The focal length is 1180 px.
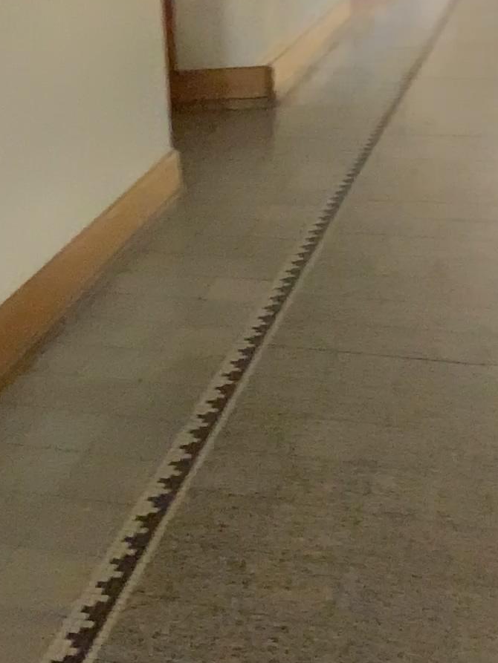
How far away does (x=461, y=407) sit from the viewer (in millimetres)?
3138

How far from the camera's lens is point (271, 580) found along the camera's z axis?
2498 mm

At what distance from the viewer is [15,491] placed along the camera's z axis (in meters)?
2.81

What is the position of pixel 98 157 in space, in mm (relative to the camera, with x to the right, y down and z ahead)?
(-498, -579, 3878)

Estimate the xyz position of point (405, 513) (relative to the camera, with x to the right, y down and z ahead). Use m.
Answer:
(0.34, 0.40, 2.71)

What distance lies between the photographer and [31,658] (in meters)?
2.26

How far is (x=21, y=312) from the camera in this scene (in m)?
3.35

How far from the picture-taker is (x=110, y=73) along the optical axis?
3908mm

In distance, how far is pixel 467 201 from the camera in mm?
4593

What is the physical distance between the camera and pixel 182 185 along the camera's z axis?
16.0 ft

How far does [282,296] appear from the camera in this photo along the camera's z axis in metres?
3.83
